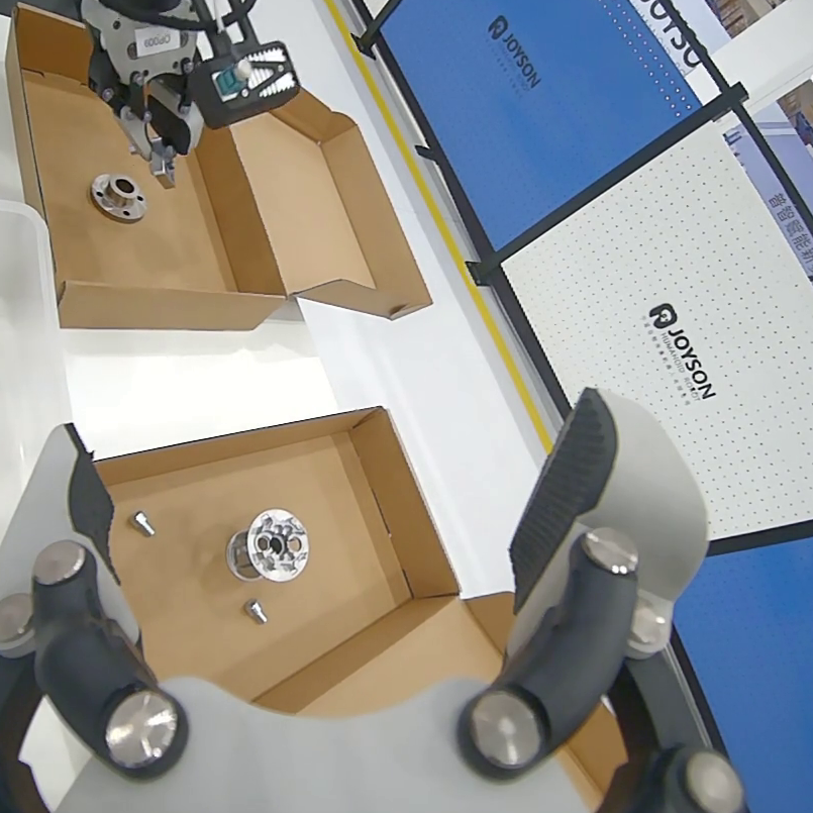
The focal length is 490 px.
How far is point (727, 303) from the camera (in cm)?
164.8
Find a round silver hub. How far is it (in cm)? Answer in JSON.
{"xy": [269, 544], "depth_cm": 38.6}
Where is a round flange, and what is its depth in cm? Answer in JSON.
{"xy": [118, 196], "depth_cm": 47.3}
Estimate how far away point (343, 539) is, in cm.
49.1
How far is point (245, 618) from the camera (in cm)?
40.3
